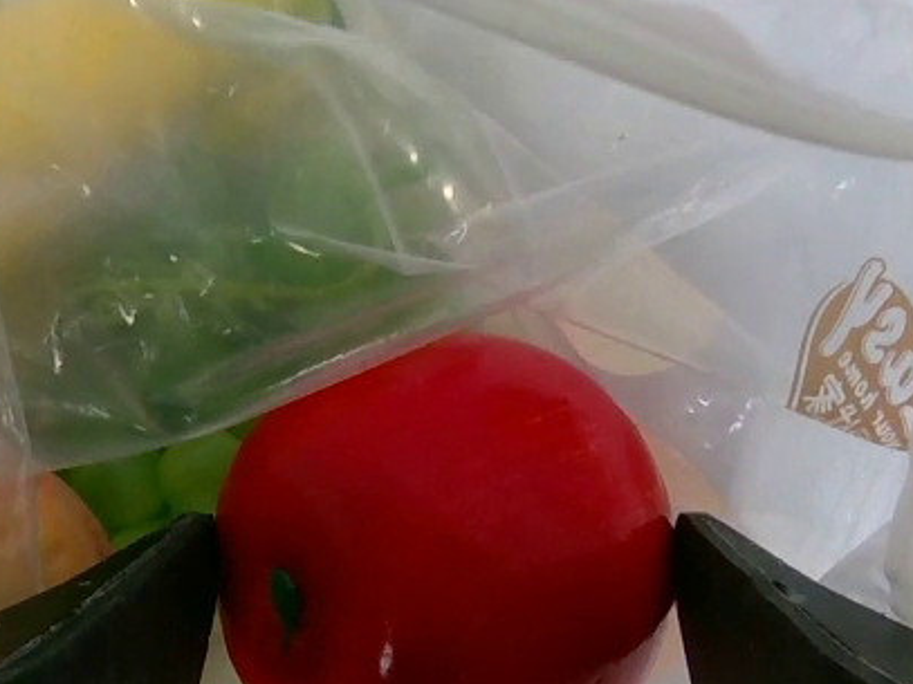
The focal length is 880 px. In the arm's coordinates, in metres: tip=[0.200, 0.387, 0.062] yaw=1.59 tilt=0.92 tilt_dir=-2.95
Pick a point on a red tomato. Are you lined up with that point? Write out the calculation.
Red tomato: pixel (447, 541)
Spot straight below the gripper: (446, 532)
Offset right in the image ≈ 0.006 m
Offset up in the image ≈ 0.001 m
Image right, in the arm's axes = (cos(yaw), sin(yaw)) = (cos(1.59), sin(1.59)) = (-0.019, 1.000)
Image up, in the arm's axes = (-sin(yaw), cos(yaw)) = (-1.000, -0.019)
Move = offset right × image right + offset up × image up = 0.006 × (-0.019, 1.000) + 0.001 × (-1.000, -0.019) = (-0.001, 0.006) m
New position = tip + move = (0.200, 0.387) + (-0.001, 0.006) = (0.199, 0.393) m
Distance to move = √((-0.001)² + 0.006²) = 0.006 m
Lined up (within 0.02 m)? 0.006 < 0.02, so yes
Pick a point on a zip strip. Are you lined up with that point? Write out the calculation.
Zip strip: pixel (649, 25)
Spot straight below the gripper: (446, 532)
Offset right in the image ≈ 0.033 m
Offset up in the image ≈ 0.103 m
Image right, in the arm's axes = (cos(yaw), sin(yaw)) = (cos(1.59), sin(1.59)) = (-0.019, 1.000)
Image up, in the arm's axes = (-sin(yaw), cos(yaw)) = (-1.000, -0.019)
Move = offset right × image right + offset up × image up = 0.033 × (-0.019, 1.000) + 0.103 × (-1.000, -0.019) = (-0.104, 0.031) m
New position = tip + move = (0.200, 0.387) + (-0.104, 0.031) = (0.096, 0.418) m
Distance to move = √((-0.104)² + 0.031²) = 0.109 m
Lined up (within 0.02 m)? 0.109 ≥ 0.02, so no
